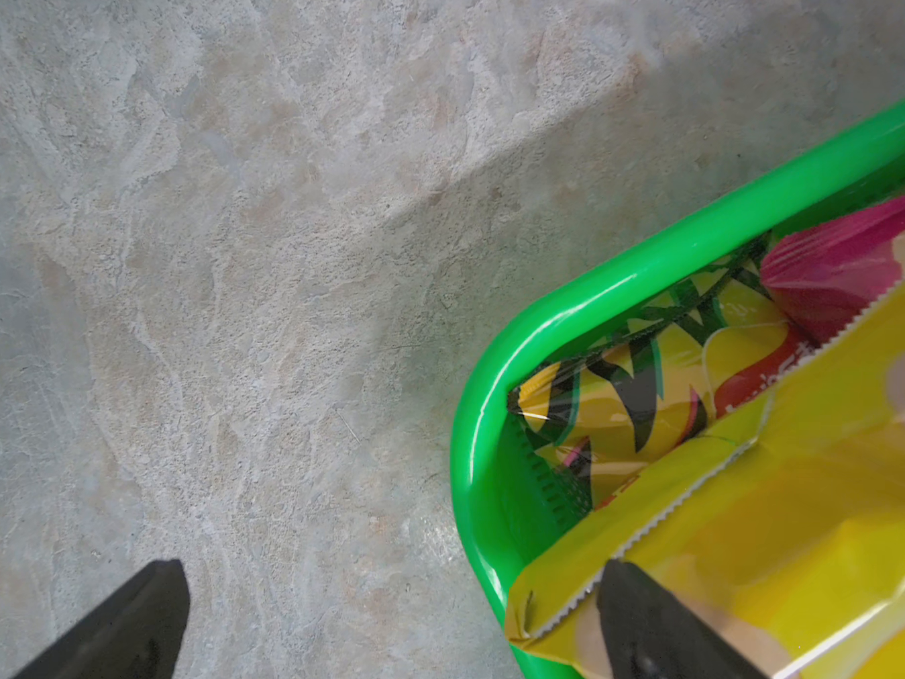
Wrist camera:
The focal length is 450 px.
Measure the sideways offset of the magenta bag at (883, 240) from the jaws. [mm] Maybe 149 mm right.
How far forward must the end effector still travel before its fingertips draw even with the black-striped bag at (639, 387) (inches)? Approximately 3 in.
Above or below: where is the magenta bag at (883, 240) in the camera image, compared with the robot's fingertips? In the camera image, the magenta bag at (883, 240) is above the robot's fingertips.
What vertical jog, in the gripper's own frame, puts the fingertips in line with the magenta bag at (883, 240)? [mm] The gripper should go 46 mm up.
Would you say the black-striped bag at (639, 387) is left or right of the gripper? Easy: right.
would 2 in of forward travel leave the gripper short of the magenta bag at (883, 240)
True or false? True
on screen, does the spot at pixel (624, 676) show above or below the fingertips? The spot at pixel (624, 676) appears below the fingertips in the image.
